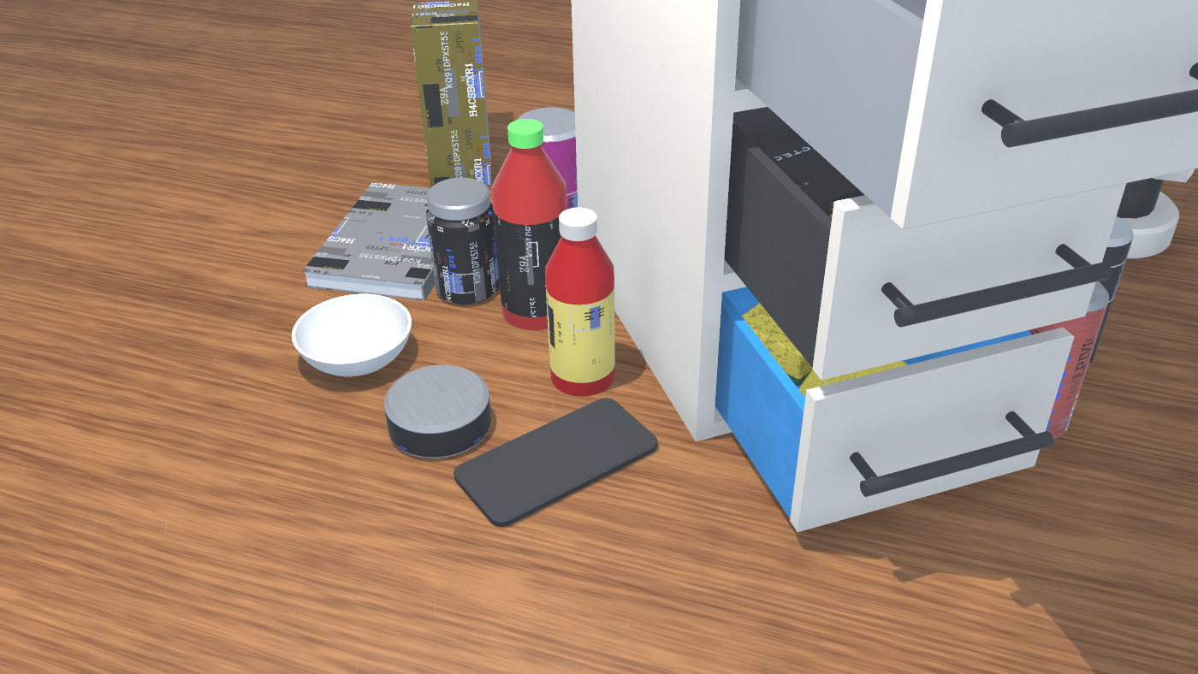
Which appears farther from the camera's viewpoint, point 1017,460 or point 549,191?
point 549,191

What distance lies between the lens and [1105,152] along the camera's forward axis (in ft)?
1.903

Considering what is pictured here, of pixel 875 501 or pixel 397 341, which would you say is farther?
pixel 397 341

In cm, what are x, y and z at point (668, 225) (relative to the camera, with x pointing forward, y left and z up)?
(83.8, -5.4, 8.6)

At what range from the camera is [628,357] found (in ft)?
3.196

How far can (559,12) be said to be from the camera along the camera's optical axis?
1.665 meters

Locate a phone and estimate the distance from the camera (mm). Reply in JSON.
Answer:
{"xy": [554, 461], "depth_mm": 856}

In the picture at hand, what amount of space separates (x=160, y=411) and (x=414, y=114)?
0.592m

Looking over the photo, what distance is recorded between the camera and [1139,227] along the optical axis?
1071 millimetres

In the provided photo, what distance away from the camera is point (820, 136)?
63.1 centimetres

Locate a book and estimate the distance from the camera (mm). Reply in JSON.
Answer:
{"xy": [378, 246], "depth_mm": 1095}

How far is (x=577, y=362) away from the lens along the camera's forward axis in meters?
0.910

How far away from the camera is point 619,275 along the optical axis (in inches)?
39.17

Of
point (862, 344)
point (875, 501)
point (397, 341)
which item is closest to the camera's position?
point (862, 344)

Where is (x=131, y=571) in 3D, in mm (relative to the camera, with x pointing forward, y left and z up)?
(783, 336, -169)

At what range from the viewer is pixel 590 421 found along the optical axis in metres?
0.894

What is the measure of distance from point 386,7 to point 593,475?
110.2 centimetres

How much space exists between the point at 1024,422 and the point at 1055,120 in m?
0.319

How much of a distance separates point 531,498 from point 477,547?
0.188 feet
